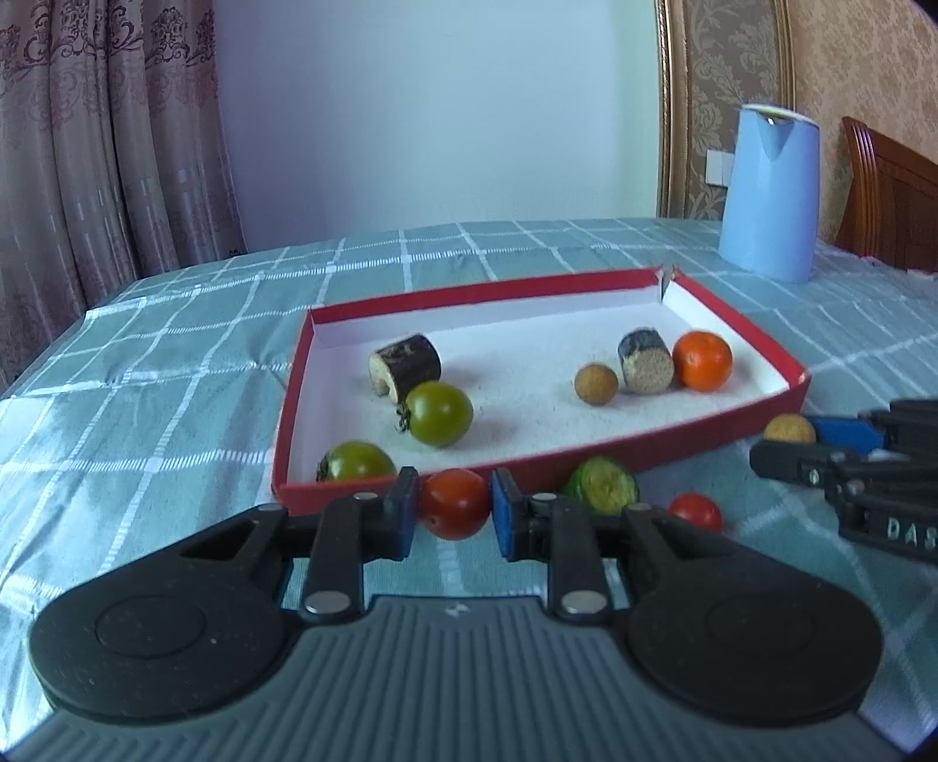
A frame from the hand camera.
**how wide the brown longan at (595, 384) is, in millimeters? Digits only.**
27

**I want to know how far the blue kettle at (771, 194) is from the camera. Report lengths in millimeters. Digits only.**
417

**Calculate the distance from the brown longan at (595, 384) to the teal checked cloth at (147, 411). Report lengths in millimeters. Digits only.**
320

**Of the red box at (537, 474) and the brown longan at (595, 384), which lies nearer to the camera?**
red box

